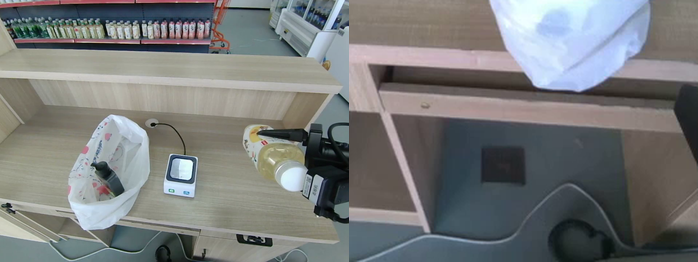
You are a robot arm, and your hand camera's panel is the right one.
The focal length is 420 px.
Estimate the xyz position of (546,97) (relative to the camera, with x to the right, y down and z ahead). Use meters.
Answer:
(0.024, -0.038, 0.505)

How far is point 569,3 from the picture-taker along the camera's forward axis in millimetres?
327

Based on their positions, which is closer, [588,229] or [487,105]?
[487,105]

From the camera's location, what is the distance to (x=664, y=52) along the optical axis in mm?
428

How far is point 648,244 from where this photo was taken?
0.968 meters

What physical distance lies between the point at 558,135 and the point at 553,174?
11.7 cm

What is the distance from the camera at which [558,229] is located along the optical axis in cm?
101.7

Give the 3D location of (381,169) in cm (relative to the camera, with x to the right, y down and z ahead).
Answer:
(-32.5, 9.0, 93.6)

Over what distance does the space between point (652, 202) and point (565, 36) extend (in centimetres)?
65.9

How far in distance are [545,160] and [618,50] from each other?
0.748m

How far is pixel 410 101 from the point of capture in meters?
0.505

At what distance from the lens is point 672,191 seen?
0.827 metres

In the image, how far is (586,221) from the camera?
1043 mm

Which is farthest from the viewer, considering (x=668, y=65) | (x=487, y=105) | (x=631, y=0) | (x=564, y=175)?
(x=564, y=175)

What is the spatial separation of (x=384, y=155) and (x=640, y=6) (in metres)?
0.730

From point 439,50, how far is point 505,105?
0.127 meters

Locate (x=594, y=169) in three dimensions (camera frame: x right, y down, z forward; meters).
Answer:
(0.173, 0.101, 1.124)

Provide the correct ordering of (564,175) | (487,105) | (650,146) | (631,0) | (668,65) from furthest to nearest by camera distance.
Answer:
(564,175) → (650,146) → (487,105) → (668,65) → (631,0)

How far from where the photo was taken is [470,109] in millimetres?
519

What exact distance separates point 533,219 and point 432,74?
623mm

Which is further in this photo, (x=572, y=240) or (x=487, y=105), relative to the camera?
(x=572, y=240)

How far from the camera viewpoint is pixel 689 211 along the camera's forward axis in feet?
2.568

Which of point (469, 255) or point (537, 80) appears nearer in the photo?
point (537, 80)
